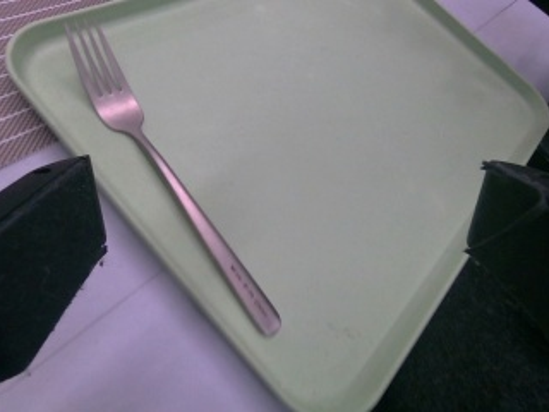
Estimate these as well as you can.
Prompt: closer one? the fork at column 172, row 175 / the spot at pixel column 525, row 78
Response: The fork at column 172, row 175 is closer to the camera.

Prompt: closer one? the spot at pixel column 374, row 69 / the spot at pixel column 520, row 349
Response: The spot at pixel column 520, row 349 is closer to the camera.

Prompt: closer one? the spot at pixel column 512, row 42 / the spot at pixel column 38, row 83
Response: The spot at pixel column 38, row 83 is closer to the camera.

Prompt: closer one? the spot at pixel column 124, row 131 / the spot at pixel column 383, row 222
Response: The spot at pixel column 124, row 131 is closer to the camera.

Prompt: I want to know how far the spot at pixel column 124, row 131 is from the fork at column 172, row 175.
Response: Best guess: 1.5 inches.

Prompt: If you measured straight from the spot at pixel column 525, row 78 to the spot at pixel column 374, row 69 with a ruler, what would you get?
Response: It comes to 7.9 inches.

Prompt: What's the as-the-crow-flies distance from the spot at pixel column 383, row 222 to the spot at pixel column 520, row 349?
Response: About 4.6 inches, straight-line.

